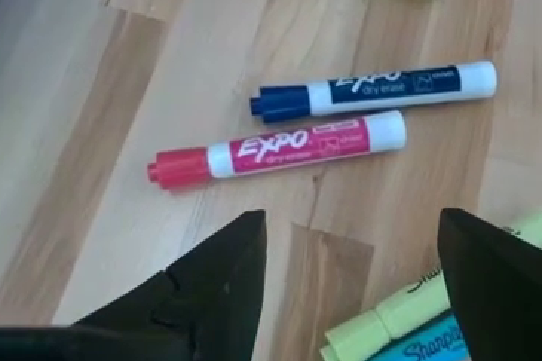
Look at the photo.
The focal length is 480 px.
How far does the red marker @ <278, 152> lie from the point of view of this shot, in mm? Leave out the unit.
222

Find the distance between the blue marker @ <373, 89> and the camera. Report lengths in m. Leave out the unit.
0.232

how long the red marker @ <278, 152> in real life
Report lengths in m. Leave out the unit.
0.122

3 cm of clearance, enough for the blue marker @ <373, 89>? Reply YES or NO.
YES

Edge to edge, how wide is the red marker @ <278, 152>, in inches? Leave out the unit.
0.7

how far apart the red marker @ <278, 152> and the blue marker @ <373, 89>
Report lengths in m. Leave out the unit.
0.055

